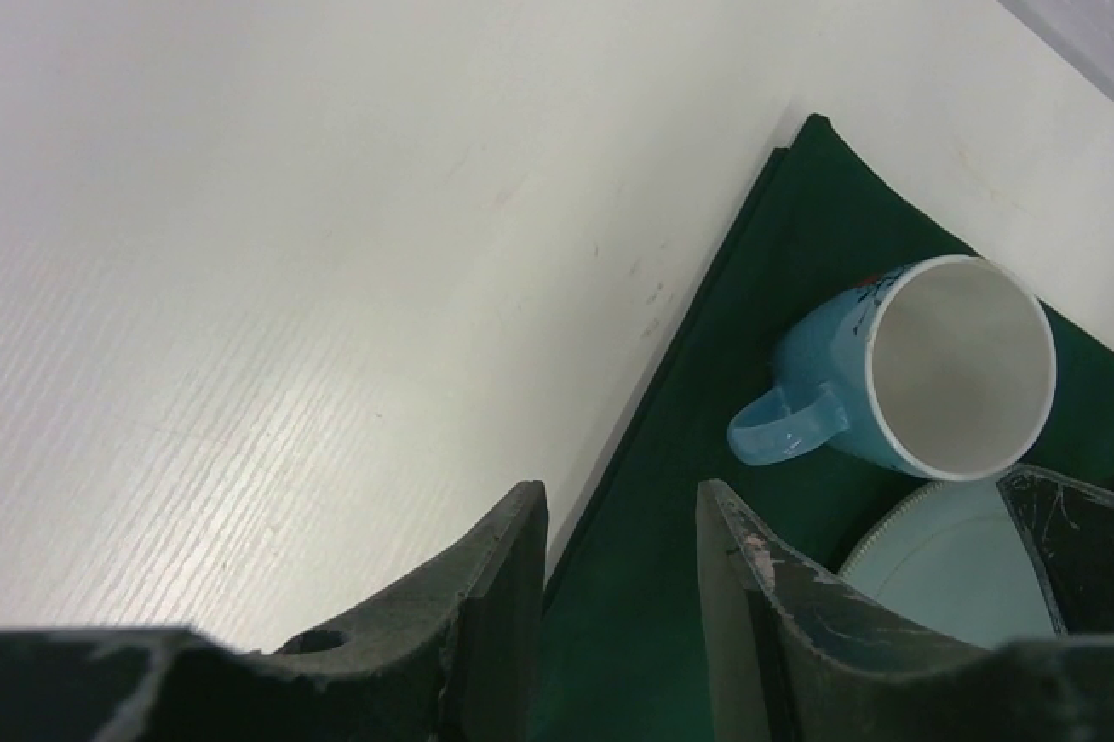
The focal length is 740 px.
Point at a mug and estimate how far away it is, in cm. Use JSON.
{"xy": [918, 376], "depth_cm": 32.8}
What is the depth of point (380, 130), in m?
0.307
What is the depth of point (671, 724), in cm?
34.1
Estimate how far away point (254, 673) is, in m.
0.039
